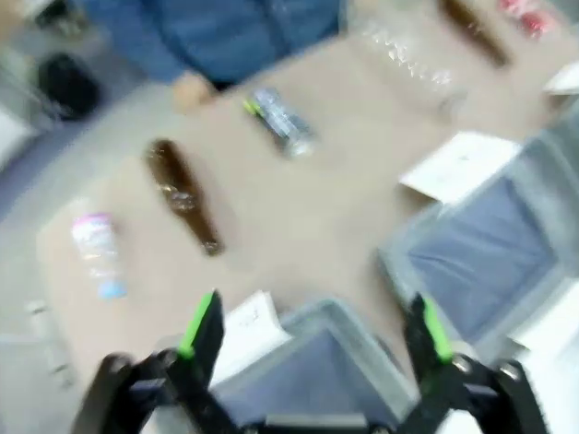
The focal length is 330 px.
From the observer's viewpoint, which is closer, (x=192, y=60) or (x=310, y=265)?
(x=310, y=265)

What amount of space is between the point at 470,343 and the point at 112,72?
2063 mm

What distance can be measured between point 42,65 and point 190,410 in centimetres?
196.6

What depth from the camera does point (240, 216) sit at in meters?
0.47

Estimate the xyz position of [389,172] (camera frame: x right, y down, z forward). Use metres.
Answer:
(0.143, -0.064, 0.463)

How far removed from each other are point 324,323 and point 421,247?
0.541 ft

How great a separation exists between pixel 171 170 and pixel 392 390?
1.373 feet

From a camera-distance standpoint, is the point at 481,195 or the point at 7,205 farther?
the point at 7,205

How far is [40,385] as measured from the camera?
4.050 ft

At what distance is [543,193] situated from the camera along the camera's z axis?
391 mm

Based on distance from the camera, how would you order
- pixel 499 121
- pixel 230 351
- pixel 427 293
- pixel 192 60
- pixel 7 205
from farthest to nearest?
pixel 7 205 > pixel 192 60 > pixel 499 121 > pixel 427 293 > pixel 230 351

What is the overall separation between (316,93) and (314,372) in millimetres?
415

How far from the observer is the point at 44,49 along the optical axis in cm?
156.2

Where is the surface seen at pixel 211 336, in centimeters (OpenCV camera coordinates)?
(-3.0, 4.6, 12.2)

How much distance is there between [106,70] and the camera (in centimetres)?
165.0

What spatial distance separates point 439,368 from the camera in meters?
0.09

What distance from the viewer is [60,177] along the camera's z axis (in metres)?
1.51

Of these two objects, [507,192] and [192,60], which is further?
[192,60]

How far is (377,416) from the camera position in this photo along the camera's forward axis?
14.92 inches

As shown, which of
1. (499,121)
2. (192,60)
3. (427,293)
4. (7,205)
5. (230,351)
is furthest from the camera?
(7,205)

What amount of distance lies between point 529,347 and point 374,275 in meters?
0.23

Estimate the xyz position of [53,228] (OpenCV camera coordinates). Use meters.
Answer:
(-0.438, 0.019, 0.514)

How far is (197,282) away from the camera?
1.498 feet
